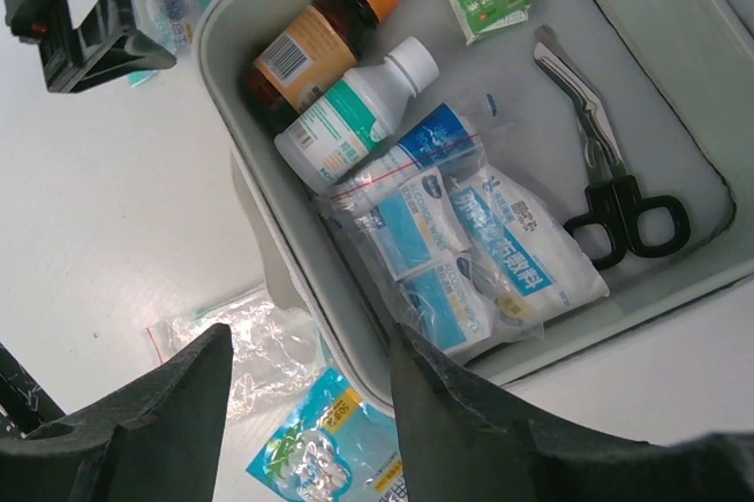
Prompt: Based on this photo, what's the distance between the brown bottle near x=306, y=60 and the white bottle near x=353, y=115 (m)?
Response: 0.046m.

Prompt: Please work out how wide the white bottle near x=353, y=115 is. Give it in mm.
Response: 41mm.

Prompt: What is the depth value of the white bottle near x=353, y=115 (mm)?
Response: 278mm.

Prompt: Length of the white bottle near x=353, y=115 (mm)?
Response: 100mm.

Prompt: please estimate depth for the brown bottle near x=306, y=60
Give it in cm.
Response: 28.8cm.

